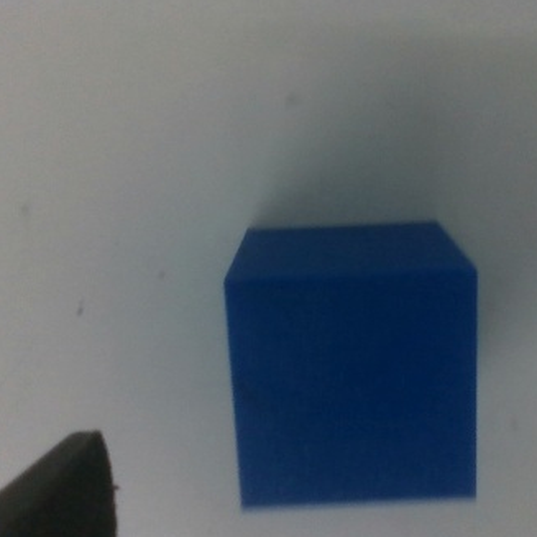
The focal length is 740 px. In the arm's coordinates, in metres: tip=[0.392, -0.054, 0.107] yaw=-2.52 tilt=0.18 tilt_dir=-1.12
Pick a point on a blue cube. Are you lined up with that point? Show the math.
Blue cube: pixel (348, 296)
Spot straight below the gripper: (343, 409)
Error right in the picture ≈ 0.002 m
Error up in the picture ≈ 0.022 m
Picture right, in the arm's axes = (cos(yaw), sin(yaw)) = (cos(-2.52), sin(-2.52)) = (-0.813, -0.582)
Picture up, in the arm's axes = (-sin(yaw), cos(yaw)) = (0.582, -0.813)
Move = error right × picture right + error up × picture up = 0.002 × (-0.813, -0.582) + 0.022 × (0.582, -0.813) = (0.011, -0.019) m
Goal = tip + move = (0.392, -0.054) + (0.011, -0.019) = (0.403, -0.073) m
Distance to move = √(0.011² + (-0.019)²) = 0.022 m
Lined up (within 0.02 m)? 0.022 ≥ 0.02, so no
